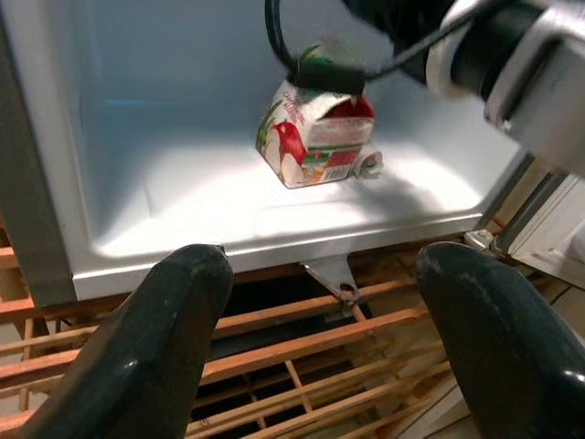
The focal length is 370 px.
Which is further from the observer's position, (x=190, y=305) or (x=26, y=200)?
(x=26, y=200)

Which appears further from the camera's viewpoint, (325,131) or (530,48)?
(325,131)

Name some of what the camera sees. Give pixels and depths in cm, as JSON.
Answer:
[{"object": "small juice carton", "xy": [315, 141], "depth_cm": 27.8}]

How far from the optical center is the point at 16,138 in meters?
0.15

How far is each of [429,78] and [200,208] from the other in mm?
166

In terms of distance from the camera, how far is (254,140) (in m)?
0.33

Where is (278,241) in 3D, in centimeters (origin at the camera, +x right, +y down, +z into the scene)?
(-1.2, 1.6, 25.8)

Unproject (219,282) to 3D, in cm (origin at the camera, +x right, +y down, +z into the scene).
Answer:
(-1.9, 1.5, 9.1)

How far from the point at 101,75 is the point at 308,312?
0.26 metres

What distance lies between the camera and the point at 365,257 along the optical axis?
0.32 meters

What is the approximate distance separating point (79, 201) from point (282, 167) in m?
0.16

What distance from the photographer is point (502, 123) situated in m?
0.18

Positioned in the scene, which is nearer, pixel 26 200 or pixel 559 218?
pixel 26 200

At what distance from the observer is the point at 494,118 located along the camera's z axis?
185 millimetres

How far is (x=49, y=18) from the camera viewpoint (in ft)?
0.47

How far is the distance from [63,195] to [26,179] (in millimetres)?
18

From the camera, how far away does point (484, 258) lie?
8.1cm

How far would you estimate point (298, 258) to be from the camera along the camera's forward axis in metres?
0.27
